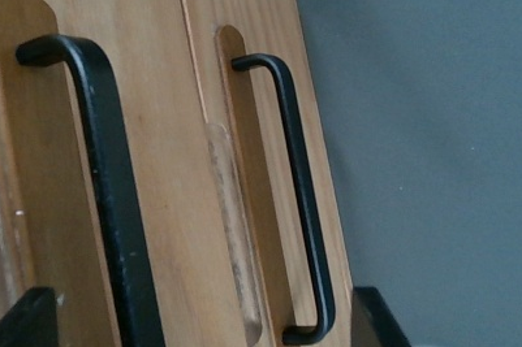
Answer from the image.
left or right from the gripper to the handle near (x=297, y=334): Right.
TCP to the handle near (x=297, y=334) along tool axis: 11.8 cm.
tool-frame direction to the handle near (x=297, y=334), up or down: Down.
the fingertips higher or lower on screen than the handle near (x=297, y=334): Higher.
